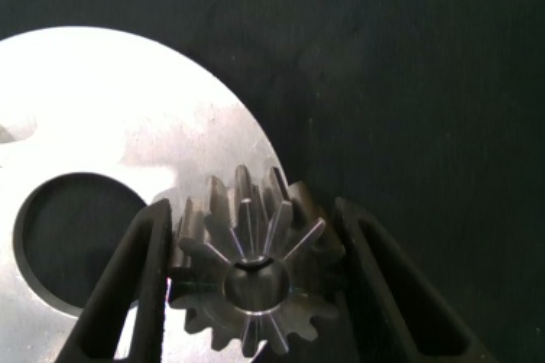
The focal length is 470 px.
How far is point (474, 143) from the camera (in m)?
0.152
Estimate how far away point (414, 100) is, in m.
0.149
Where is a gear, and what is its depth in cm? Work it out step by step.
Pixel: (260, 245)
Edge pixels: (247, 356), (265, 178)
Apparent span = √((265 - 247)² + (356 - 178)²) = 179 px
Actual span ≈ 4.3 cm
Depth = focal length · actual span / apparent span = 470 · 4.3 / 179 = 11.3 cm
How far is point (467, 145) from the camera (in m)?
0.152
